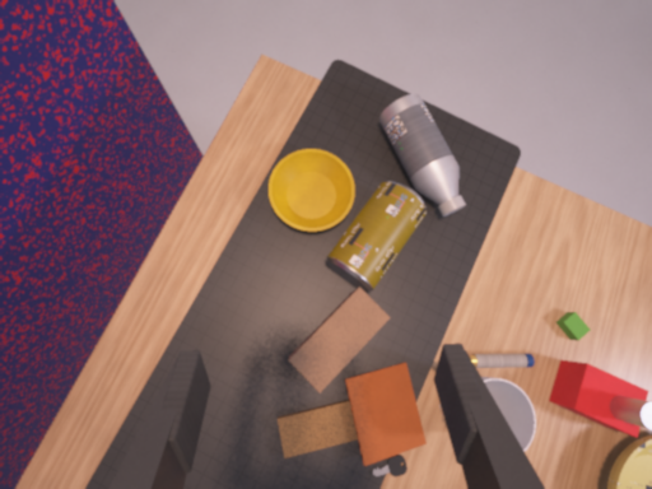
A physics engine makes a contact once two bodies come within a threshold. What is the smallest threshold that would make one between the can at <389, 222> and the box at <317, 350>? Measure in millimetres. ~7 millimeters.
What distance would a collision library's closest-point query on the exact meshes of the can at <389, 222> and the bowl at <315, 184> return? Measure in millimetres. ~12 millimeters.
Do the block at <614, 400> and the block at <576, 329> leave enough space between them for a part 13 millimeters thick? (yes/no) Yes.
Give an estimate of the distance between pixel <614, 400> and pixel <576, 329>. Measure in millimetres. ~84 millimeters.
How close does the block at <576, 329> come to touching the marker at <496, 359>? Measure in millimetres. ~56 millimeters.
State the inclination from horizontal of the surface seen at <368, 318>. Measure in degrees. ~0°.
